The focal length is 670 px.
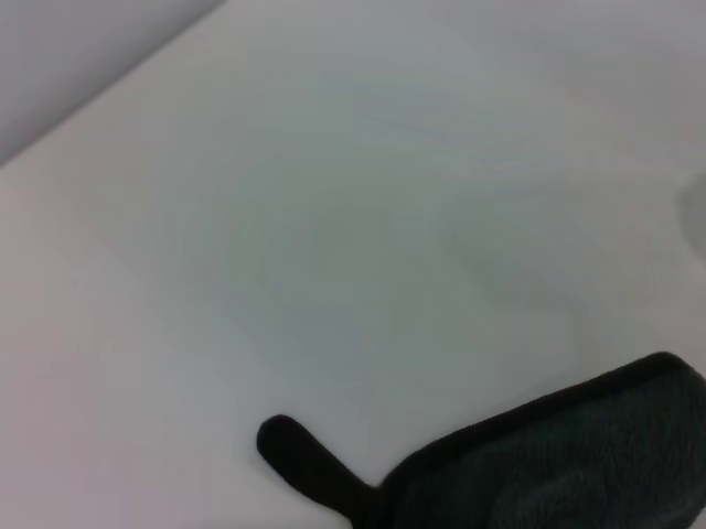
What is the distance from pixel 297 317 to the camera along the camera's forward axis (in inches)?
10.09

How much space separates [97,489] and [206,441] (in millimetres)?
38

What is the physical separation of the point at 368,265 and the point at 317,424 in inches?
2.70

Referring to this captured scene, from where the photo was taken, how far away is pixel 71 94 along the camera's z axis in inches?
13.43

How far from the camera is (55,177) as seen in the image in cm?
30.4

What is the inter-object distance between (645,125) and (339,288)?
159 mm

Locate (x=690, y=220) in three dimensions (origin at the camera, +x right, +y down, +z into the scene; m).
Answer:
(0.137, -0.019, 0.271)

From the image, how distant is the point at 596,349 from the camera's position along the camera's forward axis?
0.24 meters

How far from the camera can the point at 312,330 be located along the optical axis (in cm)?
25.3

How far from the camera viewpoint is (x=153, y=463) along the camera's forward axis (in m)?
0.23

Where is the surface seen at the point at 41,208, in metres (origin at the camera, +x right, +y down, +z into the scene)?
(-0.132, -0.025, 0.294)

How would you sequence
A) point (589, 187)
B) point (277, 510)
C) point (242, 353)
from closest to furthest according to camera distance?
point (277, 510), point (242, 353), point (589, 187)

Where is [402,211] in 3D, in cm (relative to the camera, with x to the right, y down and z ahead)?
(2.4, -2.4, 28.2)

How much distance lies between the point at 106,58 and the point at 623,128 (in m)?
0.25

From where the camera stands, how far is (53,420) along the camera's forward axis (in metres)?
0.24

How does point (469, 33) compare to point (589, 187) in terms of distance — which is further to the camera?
point (469, 33)

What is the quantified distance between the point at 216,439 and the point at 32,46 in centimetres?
20.7

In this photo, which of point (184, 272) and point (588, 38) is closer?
point (184, 272)

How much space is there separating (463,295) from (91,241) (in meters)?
0.15

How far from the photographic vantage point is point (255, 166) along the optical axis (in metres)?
0.30

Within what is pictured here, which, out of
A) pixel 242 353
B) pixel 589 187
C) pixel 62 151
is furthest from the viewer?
pixel 62 151

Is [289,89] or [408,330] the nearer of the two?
[408,330]

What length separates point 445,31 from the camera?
346 mm
